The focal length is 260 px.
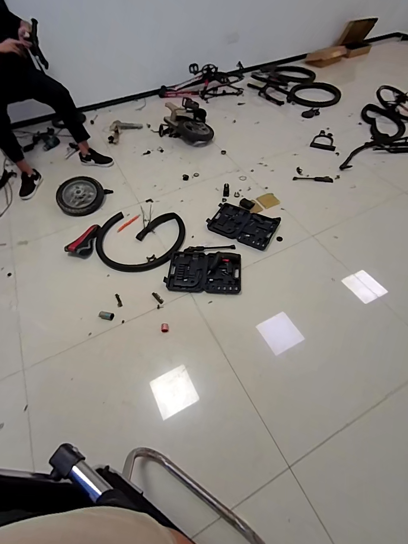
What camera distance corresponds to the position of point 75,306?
127.6cm

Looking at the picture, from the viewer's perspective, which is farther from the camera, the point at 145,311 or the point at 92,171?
the point at 92,171

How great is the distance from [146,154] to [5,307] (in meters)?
1.486

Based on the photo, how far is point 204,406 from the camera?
999mm

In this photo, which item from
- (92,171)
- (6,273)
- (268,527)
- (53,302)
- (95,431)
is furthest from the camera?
(92,171)

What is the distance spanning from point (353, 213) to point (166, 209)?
1.162 metres

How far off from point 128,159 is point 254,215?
1166mm

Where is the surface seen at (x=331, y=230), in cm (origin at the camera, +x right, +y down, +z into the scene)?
(75.1, -24.4, 150.7)

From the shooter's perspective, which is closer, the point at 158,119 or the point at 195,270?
the point at 195,270

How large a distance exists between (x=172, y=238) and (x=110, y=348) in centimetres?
68.4

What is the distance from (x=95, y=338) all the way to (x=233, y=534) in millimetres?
865

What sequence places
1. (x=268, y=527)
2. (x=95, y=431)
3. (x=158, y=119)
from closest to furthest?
(x=268, y=527)
(x=95, y=431)
(x=158, y=119)

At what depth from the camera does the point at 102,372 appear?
1.086 metres

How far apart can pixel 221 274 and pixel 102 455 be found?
0.885 m

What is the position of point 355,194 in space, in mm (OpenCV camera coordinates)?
(1000, -513, 1690)

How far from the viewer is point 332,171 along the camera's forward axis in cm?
181.8

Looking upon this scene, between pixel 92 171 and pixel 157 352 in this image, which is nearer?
pixel 157 352

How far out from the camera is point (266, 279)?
1336 millimetres

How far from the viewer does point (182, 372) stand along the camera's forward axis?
1.086 meters

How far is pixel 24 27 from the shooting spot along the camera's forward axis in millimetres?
1656

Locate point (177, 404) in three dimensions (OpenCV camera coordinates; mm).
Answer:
(-104, 525, 1012)

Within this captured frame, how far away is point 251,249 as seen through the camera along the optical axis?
1.452 meters

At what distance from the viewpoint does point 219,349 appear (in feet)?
3.679
